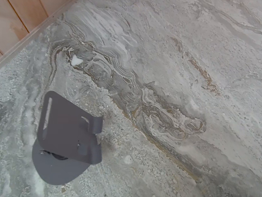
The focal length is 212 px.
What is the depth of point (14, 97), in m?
0.33
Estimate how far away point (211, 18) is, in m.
0.38
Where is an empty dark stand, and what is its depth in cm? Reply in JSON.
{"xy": [65, 138], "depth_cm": 22.4}
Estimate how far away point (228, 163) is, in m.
0.26
